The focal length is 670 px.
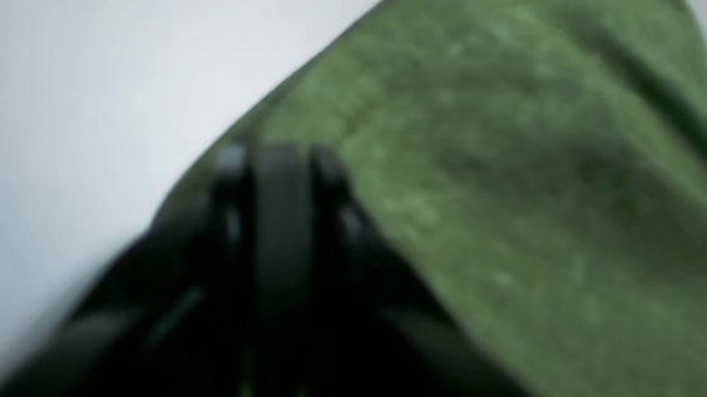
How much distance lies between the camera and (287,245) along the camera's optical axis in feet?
0.321

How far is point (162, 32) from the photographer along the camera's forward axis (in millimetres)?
153

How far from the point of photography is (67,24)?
5.70 inches

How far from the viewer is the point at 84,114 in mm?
142

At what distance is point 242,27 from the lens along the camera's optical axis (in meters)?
0.163

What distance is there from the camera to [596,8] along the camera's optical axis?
216 mm

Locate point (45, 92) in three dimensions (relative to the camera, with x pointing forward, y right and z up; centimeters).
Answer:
(14.0, -6.7, 2.3)

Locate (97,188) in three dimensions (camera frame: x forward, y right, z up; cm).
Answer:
(14.0, -5.6, 0.2)

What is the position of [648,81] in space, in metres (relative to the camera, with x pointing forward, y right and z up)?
(0.218, 0.087, 0.035)

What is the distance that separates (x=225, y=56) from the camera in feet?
0.522

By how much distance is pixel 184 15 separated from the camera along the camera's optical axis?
15.7 centimetres

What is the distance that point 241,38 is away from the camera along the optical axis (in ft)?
0.532
